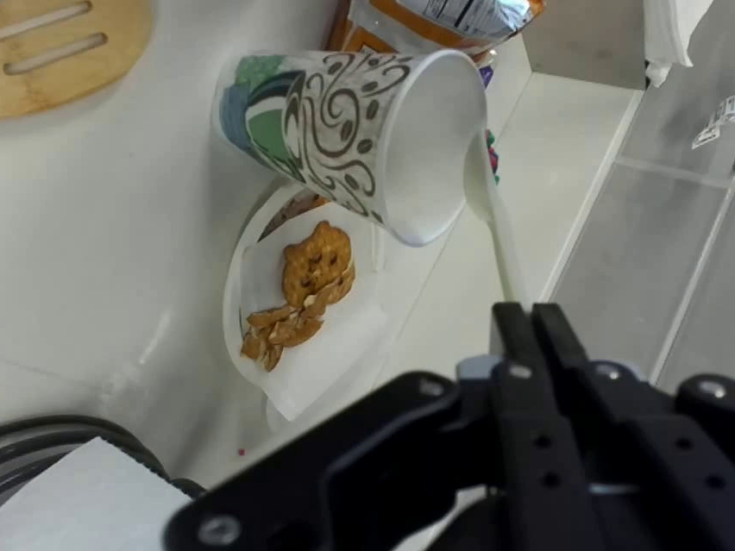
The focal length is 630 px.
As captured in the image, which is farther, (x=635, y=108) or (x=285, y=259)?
(x=635, y=108)

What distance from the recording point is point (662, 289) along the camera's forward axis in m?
0.492

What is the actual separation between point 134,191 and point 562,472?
10.07 inches

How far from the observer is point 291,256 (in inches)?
14.81

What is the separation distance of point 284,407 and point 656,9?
393mm

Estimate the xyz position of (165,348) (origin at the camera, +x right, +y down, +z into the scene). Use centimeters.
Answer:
(-10.6, 3.9, 34.2)

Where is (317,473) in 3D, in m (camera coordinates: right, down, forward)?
(-0.007, 0.030, 0.097)

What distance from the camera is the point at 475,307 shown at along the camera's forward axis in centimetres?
53.4

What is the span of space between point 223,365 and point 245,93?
0.162 m

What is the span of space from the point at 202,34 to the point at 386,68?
0.096 metres

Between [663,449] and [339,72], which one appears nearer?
[663,449]

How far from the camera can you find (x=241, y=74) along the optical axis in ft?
1.005

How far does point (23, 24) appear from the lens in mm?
235

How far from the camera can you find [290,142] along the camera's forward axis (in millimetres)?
284

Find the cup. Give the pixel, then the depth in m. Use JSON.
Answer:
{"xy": [345, 135], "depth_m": 0.261}

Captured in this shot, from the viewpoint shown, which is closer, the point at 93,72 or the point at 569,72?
the point at 93,72

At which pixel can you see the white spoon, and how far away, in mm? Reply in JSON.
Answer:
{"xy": [501, 241], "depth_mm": 192}

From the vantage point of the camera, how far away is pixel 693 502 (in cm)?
8.0

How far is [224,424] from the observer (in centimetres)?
40.1
